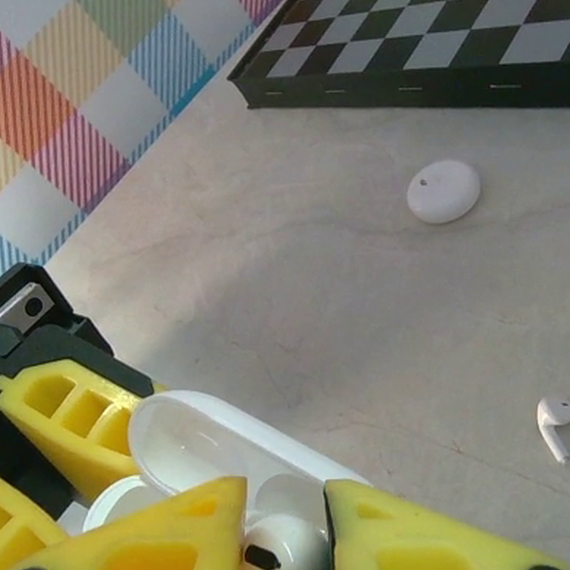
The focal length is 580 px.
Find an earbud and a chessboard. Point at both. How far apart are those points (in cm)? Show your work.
Earbud: pixel (554, 411), depth ≈ 27.9 cm
Chessboard: pixel (476, 22), depth ≈ 43.2 cm
Offset in the image plane ≈ 26.2 cm
Depth offset = 43.2 - 27.9 = 15.3 cm
Total distance = sqrt(offset in the image plane^2 + depth offset^2) = sqrt(26.2^2 + 15.3^2) = 30.3 cm
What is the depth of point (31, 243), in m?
0.716
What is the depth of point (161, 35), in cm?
72.7
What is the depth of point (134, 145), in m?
0.753
